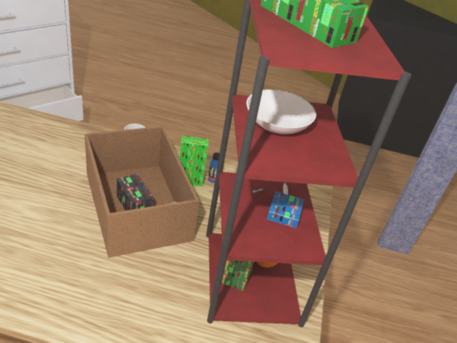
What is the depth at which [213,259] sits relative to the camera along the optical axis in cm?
141.1

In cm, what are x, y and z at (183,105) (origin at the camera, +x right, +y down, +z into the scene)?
(-30.7, -44.7, 323.3)

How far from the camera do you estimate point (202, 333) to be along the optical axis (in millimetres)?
1233

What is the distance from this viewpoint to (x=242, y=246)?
113.1cm

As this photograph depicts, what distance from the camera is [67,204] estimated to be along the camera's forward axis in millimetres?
1513

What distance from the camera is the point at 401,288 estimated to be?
89.27 inches

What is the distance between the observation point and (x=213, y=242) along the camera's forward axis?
1.460 m

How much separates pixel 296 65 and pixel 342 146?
1.072ft

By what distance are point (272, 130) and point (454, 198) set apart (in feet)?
7.354

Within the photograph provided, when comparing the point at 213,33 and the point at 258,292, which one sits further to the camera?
the point at 213,33

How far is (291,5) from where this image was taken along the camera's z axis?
2.965 ft

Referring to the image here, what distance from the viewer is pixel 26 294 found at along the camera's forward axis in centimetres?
124.8

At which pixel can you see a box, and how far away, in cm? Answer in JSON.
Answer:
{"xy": [193, 158], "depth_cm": 159.3}

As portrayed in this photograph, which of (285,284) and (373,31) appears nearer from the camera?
(373,31)

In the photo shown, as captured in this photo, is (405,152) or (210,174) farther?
(405,152)

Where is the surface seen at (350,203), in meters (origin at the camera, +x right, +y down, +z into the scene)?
(0.257, 0.067, 1.001)

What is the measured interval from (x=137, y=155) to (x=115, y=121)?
1400 mm

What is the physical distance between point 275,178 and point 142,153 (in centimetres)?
80.8
